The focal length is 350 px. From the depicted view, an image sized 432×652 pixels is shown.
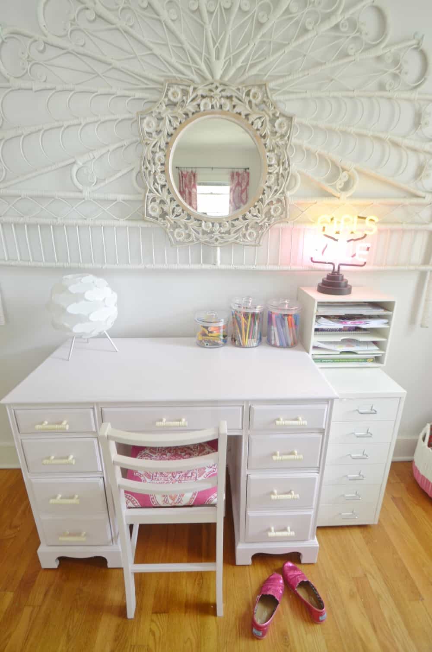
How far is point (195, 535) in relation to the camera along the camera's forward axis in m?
1.67

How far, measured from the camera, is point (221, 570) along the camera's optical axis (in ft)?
4.17

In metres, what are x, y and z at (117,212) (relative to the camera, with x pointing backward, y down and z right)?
(-1.66, -0.54, -0.47)

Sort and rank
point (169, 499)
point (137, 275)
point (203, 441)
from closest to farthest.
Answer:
point (203, 441), point (169, 499), point (137, 275)

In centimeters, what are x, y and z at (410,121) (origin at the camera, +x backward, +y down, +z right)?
(-160, -94, 89)

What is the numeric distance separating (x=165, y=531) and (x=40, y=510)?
1.96 ft

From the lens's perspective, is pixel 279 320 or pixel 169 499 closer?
pixel 169 499

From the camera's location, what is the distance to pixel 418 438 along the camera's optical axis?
2045 millimetres

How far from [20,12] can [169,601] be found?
8.09ft

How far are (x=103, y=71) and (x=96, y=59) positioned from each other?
49 mm

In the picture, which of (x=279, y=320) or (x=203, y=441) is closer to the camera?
(x=203, y=441)

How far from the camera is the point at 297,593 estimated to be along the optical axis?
1.39 meters

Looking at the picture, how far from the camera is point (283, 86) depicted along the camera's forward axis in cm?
152

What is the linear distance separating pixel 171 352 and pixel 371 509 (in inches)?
48.2

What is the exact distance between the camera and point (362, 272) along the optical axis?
1805mm

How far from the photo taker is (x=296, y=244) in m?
1.74

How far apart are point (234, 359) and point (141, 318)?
589mm

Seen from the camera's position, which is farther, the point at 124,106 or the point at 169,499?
the point at 124,106

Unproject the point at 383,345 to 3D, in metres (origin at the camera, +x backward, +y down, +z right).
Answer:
(-1.66, 0.09, 0.80)

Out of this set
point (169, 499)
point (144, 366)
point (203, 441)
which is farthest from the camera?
point (144, 366)

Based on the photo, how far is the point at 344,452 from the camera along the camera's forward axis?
157 centimetres

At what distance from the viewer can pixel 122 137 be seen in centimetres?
156

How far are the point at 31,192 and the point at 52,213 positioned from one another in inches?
4.8
